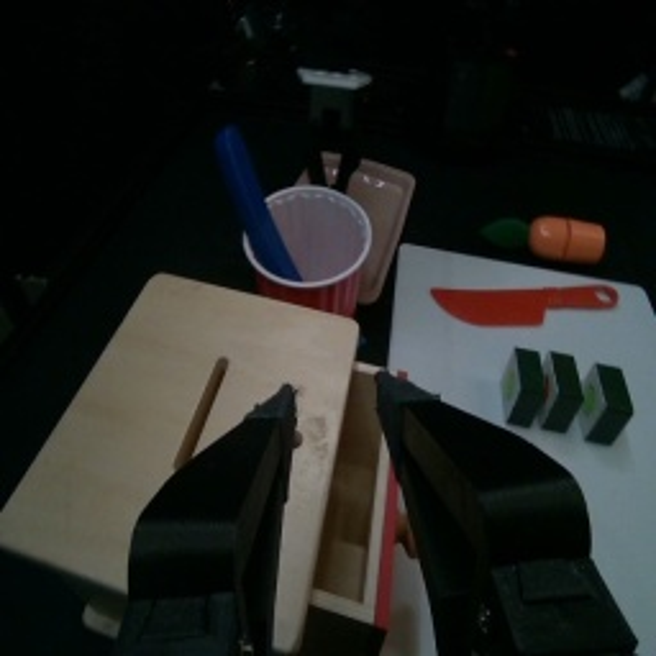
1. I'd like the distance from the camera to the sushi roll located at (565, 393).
Its depth is about 12 inches.
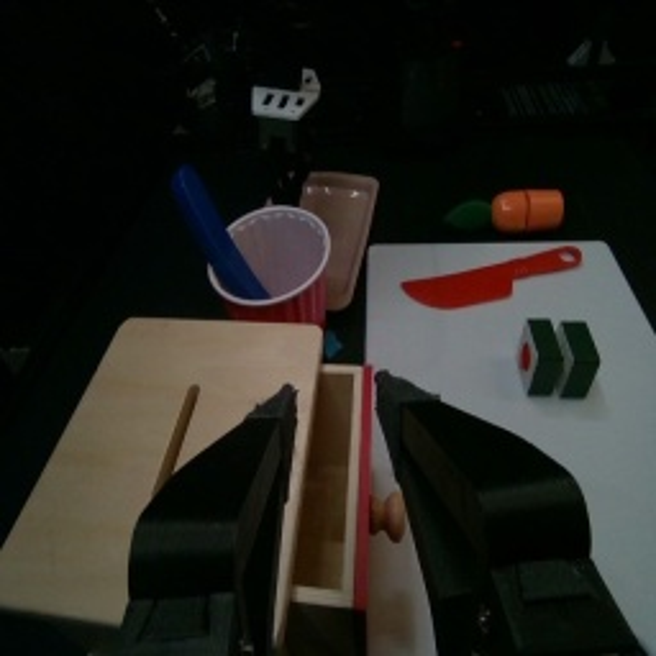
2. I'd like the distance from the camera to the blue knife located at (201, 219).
Its depth is about 12 inches.
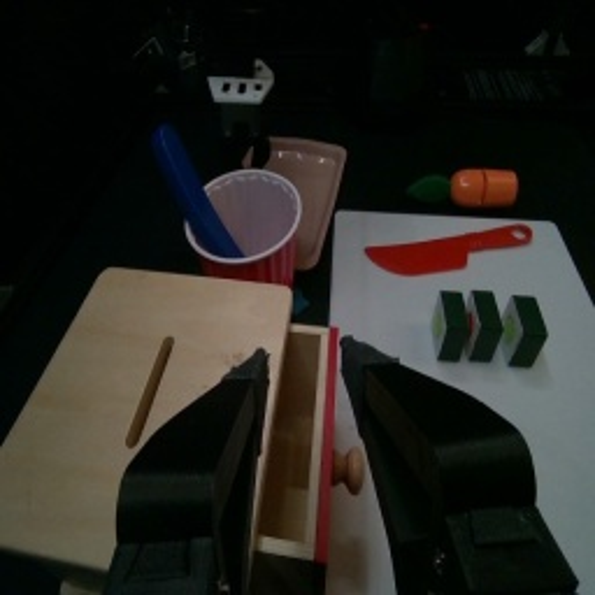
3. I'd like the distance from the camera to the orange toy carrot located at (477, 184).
Its depth is about 17 inches.
